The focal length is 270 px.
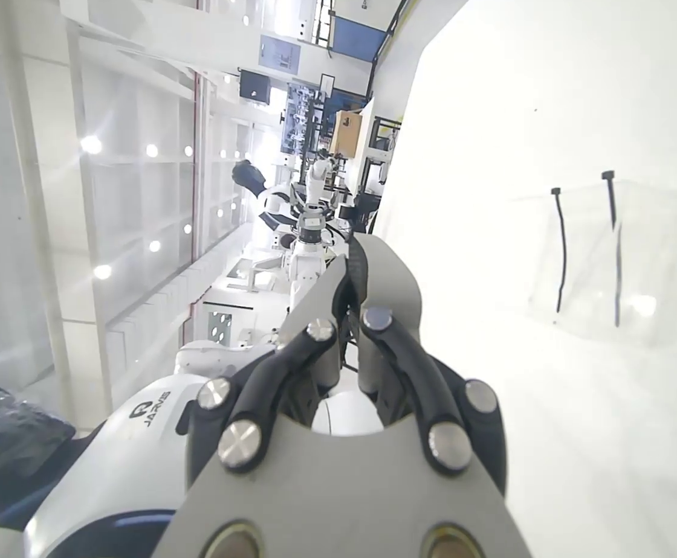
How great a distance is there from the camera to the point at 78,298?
334.5 centimetres

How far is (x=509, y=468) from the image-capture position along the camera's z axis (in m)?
0.239

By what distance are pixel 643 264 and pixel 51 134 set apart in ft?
13.276

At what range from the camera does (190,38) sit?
10.373ft

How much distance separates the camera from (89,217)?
3.101 meters

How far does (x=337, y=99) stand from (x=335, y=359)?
503.6 centimetres

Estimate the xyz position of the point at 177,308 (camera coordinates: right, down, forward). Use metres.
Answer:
(-2.671, 0.457, 4.949)

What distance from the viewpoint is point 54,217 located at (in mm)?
2986

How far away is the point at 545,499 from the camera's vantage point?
0.649 feet

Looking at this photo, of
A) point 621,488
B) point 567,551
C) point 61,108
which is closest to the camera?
point 621,488

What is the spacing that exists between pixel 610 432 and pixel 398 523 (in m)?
0.195

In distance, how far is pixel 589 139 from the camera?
0.579 feet

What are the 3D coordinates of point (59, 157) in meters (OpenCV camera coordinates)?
(-2.642, -1.190, 2.781)

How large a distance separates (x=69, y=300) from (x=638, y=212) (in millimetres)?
4453

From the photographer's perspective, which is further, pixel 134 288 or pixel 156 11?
pixel 134 288

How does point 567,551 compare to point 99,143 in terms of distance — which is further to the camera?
point 99,143

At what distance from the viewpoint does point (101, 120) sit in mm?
3157
